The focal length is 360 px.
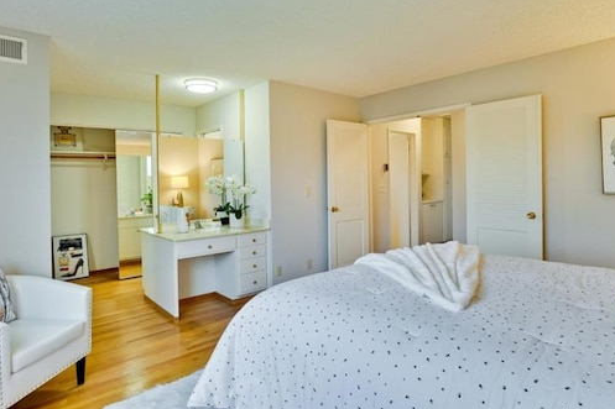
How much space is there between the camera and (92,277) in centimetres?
509

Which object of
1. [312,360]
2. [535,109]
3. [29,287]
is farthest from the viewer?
[535,109]

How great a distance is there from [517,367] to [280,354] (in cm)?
91

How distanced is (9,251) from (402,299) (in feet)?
9.21

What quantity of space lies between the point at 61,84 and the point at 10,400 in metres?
3.55

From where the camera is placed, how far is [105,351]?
293 centimetres

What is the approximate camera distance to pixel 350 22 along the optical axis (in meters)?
2.55

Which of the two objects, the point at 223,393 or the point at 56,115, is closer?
the point at 223,393

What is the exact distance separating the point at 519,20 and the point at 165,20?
2567 mm

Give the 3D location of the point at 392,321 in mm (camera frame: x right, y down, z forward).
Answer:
(333, 453, 1422)

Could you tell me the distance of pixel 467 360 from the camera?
1.15m

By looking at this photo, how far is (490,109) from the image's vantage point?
3.54 metres

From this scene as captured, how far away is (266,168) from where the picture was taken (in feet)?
13.7

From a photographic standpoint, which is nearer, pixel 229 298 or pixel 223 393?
pixel 223 393

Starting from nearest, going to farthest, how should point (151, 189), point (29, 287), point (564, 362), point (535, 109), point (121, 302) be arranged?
point (564, 362)
point (29, 287)
point (535, 109)
point (121, 302)
point (151, 189)

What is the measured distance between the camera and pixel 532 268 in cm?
219

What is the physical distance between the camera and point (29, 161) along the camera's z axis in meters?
2.73

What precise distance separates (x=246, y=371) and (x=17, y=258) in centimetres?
214

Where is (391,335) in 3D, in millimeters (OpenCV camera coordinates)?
(307, 473, 1333)

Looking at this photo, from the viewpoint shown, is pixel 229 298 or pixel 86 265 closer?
pixel 229 298

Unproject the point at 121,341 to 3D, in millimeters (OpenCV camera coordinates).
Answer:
(-1537, 1130, 3094)

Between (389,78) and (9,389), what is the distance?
401cm

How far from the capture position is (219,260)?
4.25 m
